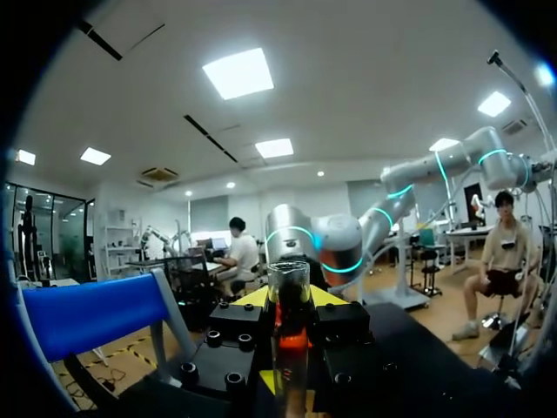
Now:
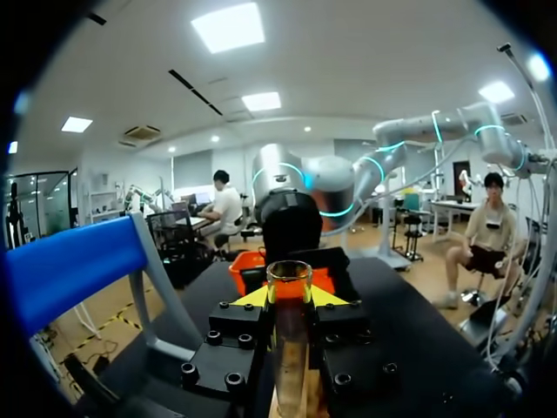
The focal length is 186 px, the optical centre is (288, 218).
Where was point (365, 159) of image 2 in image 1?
[374, 210]
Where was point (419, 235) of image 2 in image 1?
[437, 269]
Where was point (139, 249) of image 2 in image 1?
[161, 303]
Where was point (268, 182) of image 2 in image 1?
[279, 246]
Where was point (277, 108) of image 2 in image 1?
[289, 154]
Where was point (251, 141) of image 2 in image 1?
[266, 188]
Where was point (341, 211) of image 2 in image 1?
[351, 266]
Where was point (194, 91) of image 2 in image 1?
[209, 138]
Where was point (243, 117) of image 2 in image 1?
[257, 163]
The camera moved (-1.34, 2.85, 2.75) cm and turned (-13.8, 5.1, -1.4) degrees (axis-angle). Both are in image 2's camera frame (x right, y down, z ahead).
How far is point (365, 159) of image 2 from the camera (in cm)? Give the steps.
In image 1: (374, 210)
Lens distortion: too large to triangulate
Depth by eye: about 47.8 cm
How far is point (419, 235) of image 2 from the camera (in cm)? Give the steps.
In image 1: (437, 269)
Lens distortion: too large to triangulate
Depth by eye: about 222.7 cm
